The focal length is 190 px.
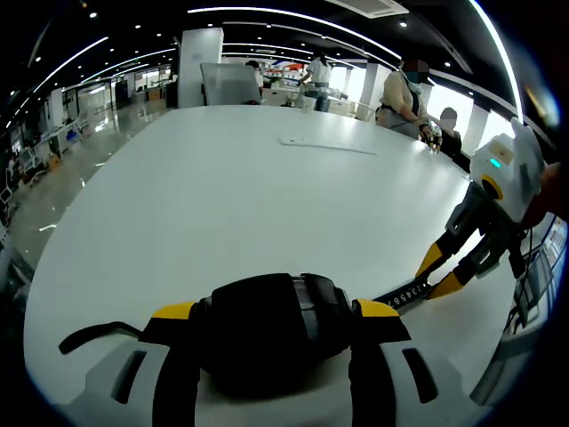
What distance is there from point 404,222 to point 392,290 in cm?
14.7

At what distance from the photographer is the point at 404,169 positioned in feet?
1.57

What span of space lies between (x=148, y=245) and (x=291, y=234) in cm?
16.8

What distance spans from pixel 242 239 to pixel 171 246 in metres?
0.08

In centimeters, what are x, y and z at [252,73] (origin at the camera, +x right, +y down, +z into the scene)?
(-20.2, -100.1, 102.5)

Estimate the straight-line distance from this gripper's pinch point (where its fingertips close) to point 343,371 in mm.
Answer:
85

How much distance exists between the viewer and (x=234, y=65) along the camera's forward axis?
2.987 ft

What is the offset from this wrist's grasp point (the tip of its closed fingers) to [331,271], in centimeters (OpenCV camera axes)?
(4.9, -0.1, 7.1)

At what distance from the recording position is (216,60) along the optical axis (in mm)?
2519

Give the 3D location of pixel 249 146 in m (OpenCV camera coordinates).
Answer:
(-0.072, -0.161, 0.406)

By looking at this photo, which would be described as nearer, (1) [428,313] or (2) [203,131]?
(1) [428,313]

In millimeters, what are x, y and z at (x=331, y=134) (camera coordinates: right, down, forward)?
(172, -280, 585)

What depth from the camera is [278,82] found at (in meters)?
3.74

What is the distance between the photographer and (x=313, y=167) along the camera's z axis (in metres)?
0.36

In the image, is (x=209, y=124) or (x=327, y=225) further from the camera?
(x=209, y=124)

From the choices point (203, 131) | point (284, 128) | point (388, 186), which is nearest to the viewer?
point (388, 186)

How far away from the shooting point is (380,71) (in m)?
3.63

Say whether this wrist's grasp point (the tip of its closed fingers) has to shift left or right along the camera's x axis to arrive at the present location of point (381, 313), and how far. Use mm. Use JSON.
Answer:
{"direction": "right", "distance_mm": 51}

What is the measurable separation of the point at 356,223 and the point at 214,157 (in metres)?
0.28

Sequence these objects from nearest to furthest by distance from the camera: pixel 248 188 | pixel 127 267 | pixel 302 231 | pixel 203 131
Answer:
pixel 127 267, pixel 302 231, pixel 248 188, pixel 203 131

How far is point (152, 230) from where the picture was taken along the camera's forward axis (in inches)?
7.43

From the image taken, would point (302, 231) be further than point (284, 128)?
No

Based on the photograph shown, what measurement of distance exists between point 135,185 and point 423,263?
17.18 inches

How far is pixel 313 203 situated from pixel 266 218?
0.08 metres

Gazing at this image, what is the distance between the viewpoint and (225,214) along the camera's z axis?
0.750 feet

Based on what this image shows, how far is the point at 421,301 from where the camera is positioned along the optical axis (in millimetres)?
159

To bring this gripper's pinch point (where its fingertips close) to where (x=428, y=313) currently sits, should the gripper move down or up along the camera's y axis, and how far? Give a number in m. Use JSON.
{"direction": "down", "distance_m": 0.055}
